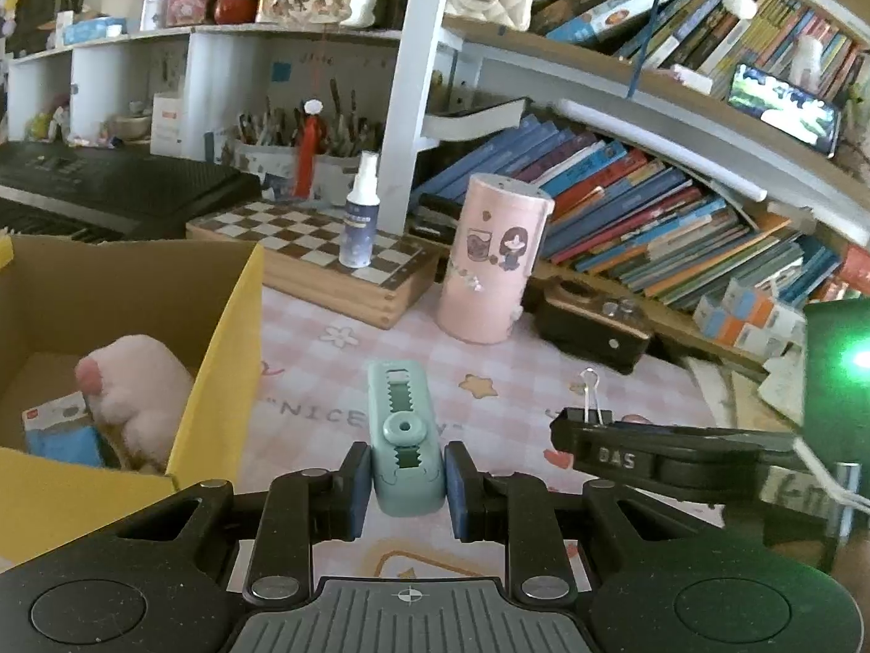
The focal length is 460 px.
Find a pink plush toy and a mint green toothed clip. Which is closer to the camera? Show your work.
Pink plush toy: pixel (132, 397), depth ≈ 23.4 cm
Mint green toothed clip: pixel (404, 440), depth ≈ 13.2 cm
Depths: 13.2 < 23.4
Closer to the camera: mint green toothed clip
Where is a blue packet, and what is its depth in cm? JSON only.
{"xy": [64, 440], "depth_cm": 20.9}
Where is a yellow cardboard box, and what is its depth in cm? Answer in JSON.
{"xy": [218, 372], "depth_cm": 21.4}
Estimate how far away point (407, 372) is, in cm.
15.9
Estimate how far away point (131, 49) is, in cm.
77.9
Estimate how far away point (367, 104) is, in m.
0.771
